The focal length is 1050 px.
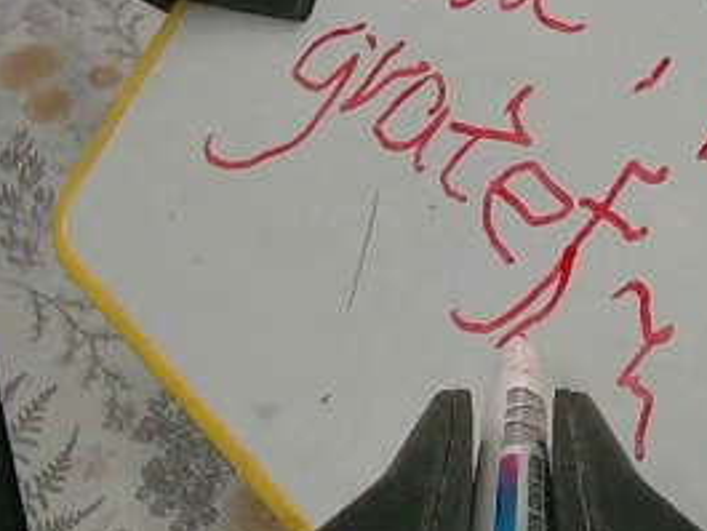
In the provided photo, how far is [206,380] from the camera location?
30.8cm

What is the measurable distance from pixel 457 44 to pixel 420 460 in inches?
7.37

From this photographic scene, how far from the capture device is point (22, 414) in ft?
1.86

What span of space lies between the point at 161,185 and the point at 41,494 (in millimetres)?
258

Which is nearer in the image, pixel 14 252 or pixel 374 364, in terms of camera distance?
pixel 374 364

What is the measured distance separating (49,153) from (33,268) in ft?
0.27

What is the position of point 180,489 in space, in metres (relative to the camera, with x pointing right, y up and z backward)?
(-0.082, -0.109, -0.527)

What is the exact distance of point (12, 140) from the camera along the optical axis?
678 mm

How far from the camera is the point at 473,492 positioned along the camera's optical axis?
4.44 inches

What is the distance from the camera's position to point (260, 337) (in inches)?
11.79

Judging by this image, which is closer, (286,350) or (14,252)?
(286,350)

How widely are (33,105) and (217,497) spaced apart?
0.990 feet

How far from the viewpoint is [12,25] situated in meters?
0.74

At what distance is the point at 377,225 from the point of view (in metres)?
0.28

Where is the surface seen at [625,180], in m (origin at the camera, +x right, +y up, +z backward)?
(0.064, 0.020, -0.242)

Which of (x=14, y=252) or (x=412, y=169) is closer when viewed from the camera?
(x=412, y=169)

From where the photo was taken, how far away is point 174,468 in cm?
53.4

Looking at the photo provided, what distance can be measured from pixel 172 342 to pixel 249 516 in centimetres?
21.5

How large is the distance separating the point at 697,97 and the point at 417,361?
0.311ft

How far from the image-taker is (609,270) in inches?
9.43

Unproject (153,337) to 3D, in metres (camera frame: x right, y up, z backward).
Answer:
(-0.058, -0.022, -0.326)
